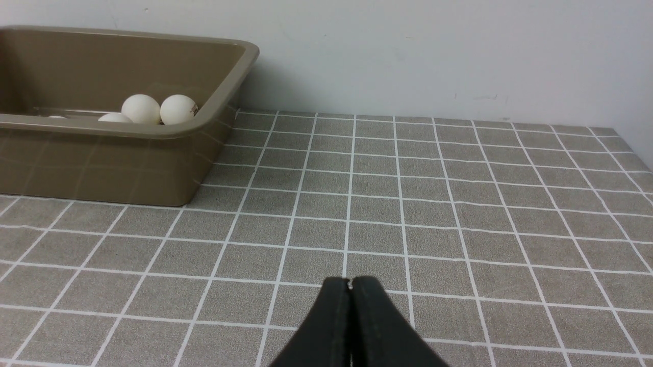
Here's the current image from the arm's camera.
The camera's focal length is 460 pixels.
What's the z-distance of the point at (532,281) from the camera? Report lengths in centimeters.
35.4cm.
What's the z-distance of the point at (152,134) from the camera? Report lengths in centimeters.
33.4cm.
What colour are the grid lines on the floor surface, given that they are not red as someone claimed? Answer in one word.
white
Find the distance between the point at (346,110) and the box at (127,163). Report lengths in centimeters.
29.0cm.
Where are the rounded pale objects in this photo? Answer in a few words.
inside the brown bin
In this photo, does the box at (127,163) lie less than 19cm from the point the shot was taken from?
No.
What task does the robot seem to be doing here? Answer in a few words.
probably picking or placing objects
